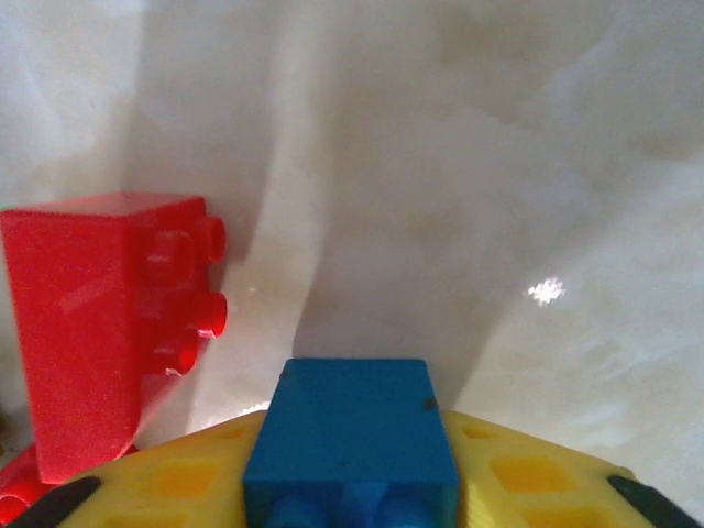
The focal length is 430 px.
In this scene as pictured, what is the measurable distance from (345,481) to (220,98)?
7.4 cm

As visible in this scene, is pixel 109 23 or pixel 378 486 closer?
pixel 378 486

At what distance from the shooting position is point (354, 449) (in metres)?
0.069

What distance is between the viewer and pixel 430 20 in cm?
8.1

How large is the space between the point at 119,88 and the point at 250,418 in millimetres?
71

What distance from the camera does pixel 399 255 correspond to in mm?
92

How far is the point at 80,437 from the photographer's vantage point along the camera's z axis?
0.248ft

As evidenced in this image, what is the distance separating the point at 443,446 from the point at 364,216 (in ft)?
0.152

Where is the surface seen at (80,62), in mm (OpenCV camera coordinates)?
(-55, -42, 86)

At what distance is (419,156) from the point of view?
0.285ft

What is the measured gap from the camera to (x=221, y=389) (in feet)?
0.338

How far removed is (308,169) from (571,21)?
5.7 cm

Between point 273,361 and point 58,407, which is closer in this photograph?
point 58,407

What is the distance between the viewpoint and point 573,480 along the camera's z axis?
0.064 meters

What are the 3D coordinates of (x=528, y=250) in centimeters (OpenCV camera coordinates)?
(3.7, -0.4, 9.0)

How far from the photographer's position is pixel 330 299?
96 millimetres
